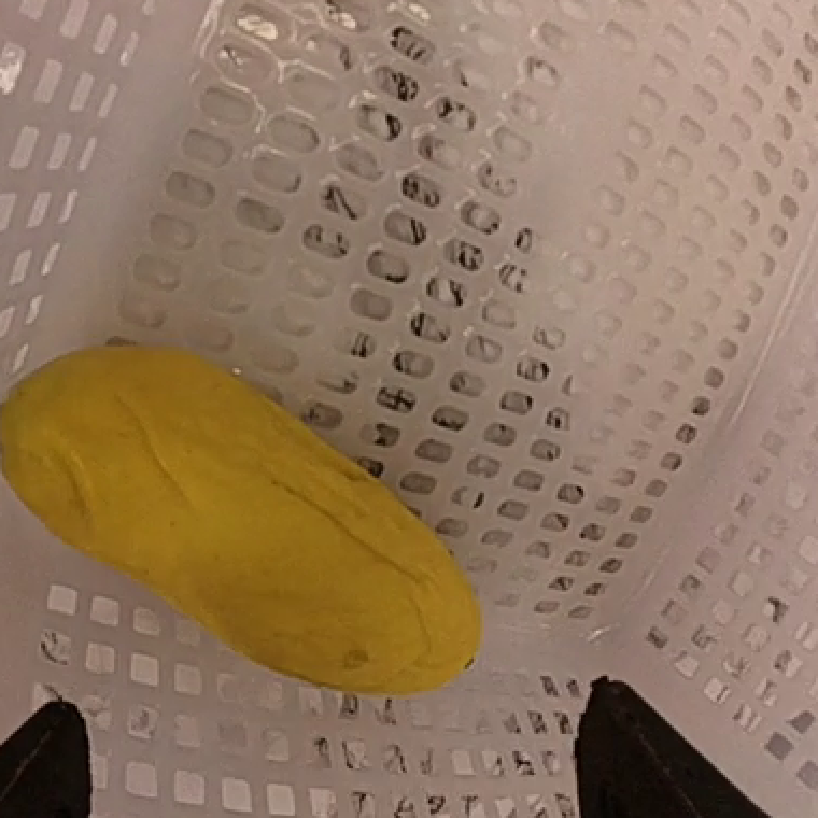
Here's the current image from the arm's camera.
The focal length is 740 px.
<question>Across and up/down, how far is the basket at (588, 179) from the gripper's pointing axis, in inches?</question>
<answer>Right 2.7 inches / up 2.1 inches</answer>
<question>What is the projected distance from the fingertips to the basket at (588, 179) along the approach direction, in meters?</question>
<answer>0.117 meters</answer>
